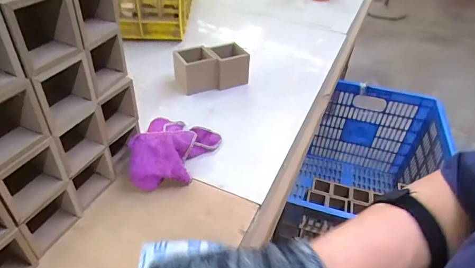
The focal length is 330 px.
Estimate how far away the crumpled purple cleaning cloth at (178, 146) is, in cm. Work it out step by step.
Endpoints: (127, 143), (220, 143)
Real size ≈ 12.6 cm
Apparent size = 220 − 127 = 93 px
Distance from the camera = focal length × real size ÷ apparent size = 330 × 12.6 ÷ 93 = 44.7 cm
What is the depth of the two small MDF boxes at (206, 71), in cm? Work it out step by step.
Endpoints: (174, 73), (249, 61)
Real size ≈ 14.2 cm
Apparent size = √((249 − 174)² + (73 − 61)²) = 76 px
Distance from the camera = focal length × real size ÷ apparent size = 330 × 14.2 ÷ 76 = 61.7 cm
